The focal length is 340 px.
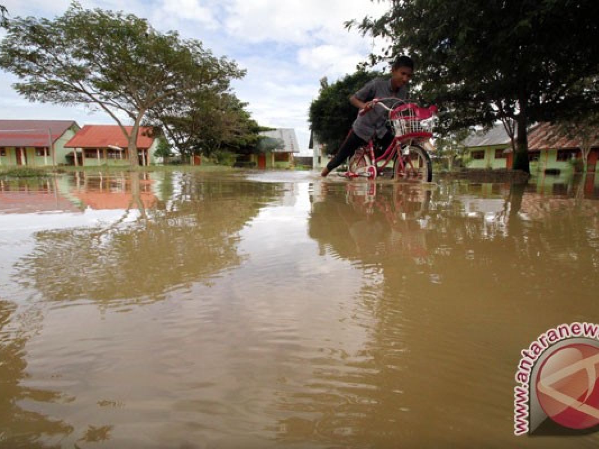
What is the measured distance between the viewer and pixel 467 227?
232 cm

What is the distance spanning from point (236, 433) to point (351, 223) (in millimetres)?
2013

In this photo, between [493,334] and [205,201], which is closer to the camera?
[493,334]

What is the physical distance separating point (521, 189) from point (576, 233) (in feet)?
15.9

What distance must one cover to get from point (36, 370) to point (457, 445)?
916 mm

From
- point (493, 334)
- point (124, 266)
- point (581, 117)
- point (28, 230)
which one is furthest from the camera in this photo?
point (581, 117)

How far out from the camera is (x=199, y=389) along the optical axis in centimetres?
72

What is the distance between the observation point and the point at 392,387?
2.38 feet

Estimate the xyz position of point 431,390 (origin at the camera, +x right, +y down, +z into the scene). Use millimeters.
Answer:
(284, 357, 717)

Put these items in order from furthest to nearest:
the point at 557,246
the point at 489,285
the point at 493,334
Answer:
the point at 557,246, the point at 489,285, the point at 493,334

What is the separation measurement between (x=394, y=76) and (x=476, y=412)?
5.65 m

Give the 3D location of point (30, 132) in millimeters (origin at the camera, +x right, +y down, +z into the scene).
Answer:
(-27093, -9236, 34528)

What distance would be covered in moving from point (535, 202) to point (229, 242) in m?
3.65

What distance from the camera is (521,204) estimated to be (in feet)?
11.8

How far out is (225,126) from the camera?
31.6 meters

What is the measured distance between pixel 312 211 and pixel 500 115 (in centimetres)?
1609

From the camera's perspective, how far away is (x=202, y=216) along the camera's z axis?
110 inches

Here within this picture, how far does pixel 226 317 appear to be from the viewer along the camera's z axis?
1.02 m

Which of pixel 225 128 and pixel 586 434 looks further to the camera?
pixel 225 128

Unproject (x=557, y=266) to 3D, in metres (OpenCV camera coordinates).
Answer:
(1.11, 0.18, 1.42)

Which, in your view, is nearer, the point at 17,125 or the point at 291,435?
the point at 291,435

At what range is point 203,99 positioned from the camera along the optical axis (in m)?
24.1

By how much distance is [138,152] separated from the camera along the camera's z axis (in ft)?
125
